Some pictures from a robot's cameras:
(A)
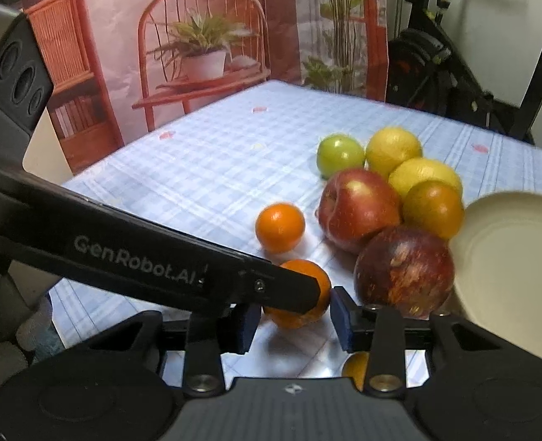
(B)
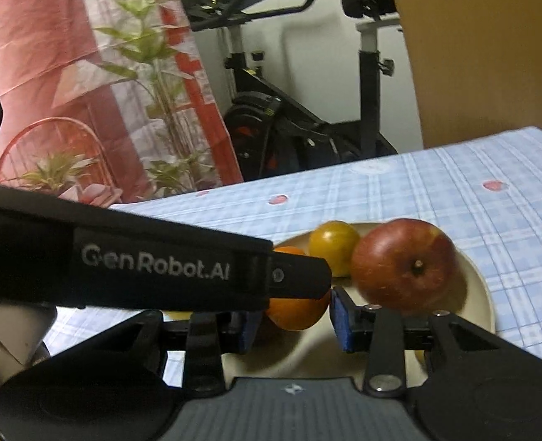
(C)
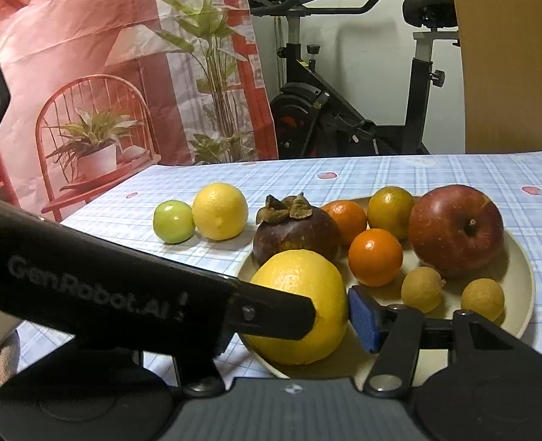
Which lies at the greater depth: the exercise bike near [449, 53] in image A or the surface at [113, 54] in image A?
the exercise bike near [449, 53] in image A
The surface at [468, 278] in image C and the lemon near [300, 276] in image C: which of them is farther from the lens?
the surface at [468, 278] in image C
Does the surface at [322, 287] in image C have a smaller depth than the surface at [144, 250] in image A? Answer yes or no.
no
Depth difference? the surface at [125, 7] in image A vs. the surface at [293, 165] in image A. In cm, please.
roughly 33.3 cm
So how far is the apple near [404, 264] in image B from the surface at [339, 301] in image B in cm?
roughly 6.2 cm
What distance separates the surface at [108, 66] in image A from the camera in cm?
roughly 75.8 cm
